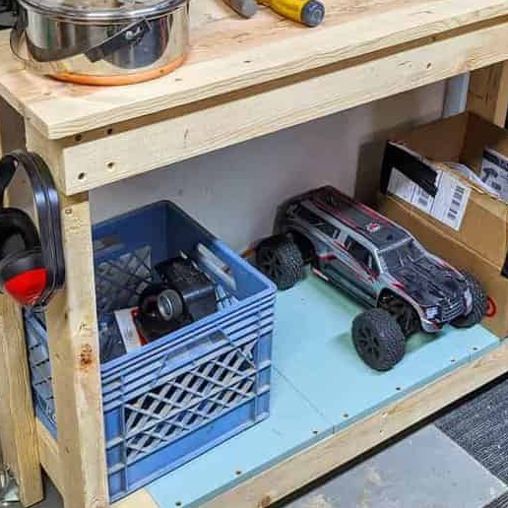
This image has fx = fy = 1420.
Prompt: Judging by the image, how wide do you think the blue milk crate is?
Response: Roughly 0.35 metres.

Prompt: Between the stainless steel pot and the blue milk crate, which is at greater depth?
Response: The blue milk crate.

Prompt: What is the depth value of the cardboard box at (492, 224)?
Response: Roughly 2.33 metres.

